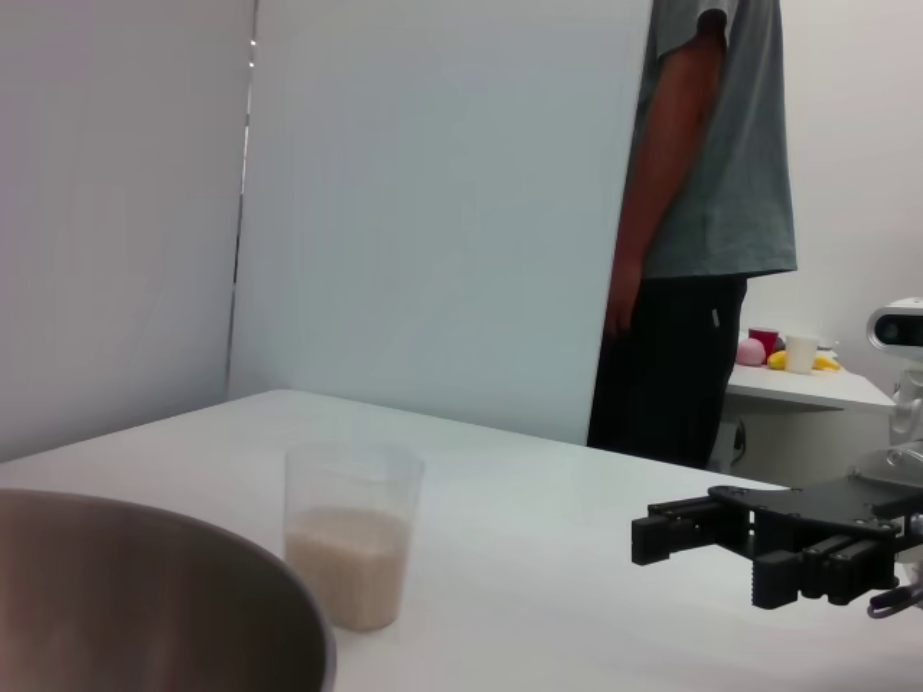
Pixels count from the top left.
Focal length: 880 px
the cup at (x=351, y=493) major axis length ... 96 mm
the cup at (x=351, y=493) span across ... 59 mm
